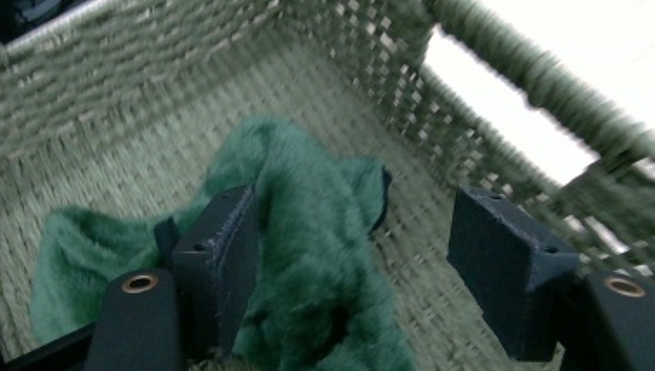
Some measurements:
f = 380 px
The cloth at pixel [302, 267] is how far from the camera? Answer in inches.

5.9 inches.

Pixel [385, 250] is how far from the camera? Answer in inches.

8.4 inches.

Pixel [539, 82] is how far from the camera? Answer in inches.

4.9 inches.

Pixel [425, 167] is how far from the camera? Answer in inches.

9.1 inches.

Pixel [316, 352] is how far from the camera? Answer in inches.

6.1 inches.

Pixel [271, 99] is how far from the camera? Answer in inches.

10.3 inches.

